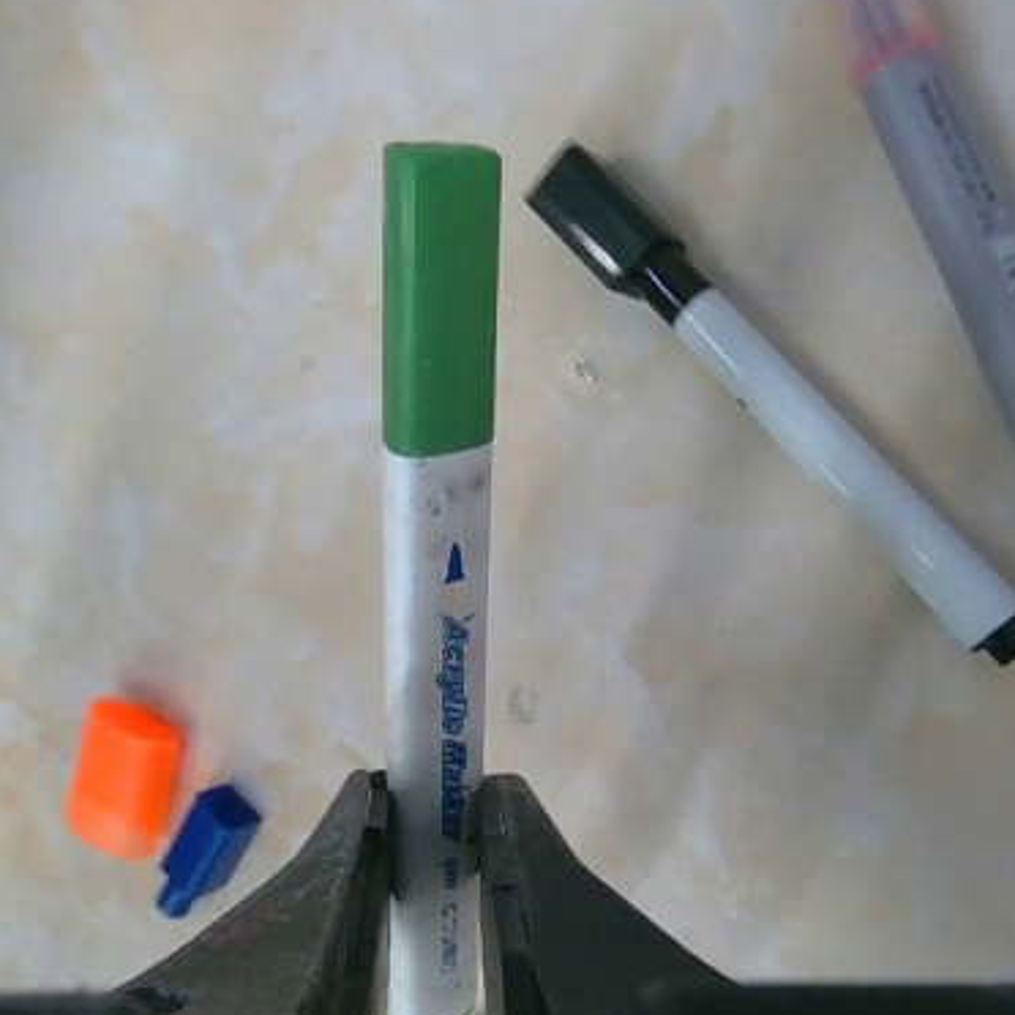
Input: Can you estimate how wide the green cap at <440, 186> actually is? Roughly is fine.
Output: 0.01m
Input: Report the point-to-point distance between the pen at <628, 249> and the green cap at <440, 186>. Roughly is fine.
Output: 0.07m
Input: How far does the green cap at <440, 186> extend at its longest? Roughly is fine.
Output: 0.03m
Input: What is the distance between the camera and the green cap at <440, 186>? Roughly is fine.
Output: 0.10m
